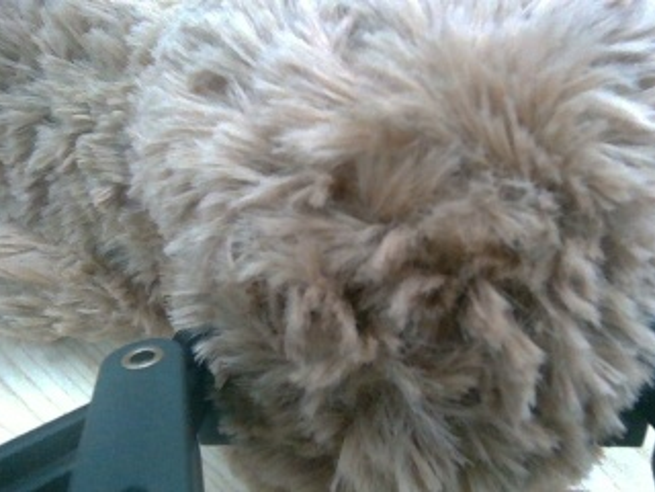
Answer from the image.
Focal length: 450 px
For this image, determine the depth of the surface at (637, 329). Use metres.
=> 0.061m.
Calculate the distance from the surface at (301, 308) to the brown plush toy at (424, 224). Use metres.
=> 0.022m.
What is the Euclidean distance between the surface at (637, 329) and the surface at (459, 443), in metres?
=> 0.031m.
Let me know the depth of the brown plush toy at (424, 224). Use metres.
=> 0.064m.
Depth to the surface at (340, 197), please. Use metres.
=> 0.068m.
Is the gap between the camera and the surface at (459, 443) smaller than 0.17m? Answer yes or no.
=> Yes.
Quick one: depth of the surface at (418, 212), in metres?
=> 0.064m.
